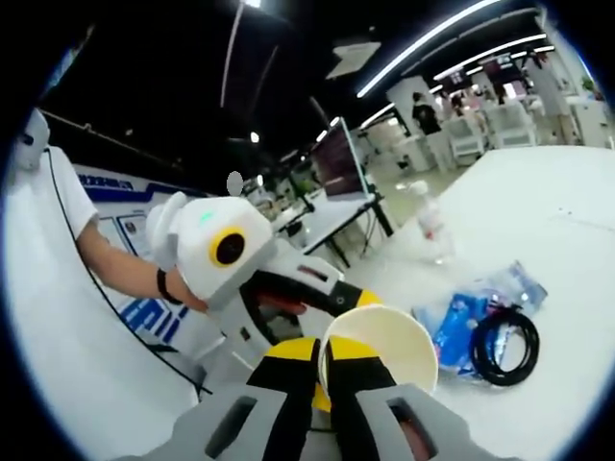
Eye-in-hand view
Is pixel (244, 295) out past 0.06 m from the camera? yes
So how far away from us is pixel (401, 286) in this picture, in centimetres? 40.6 cm
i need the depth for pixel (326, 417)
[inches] 9.2 in
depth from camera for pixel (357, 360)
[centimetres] 8.1 cm
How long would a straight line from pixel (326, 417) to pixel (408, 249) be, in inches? 17.3 in
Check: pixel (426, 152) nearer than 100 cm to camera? no
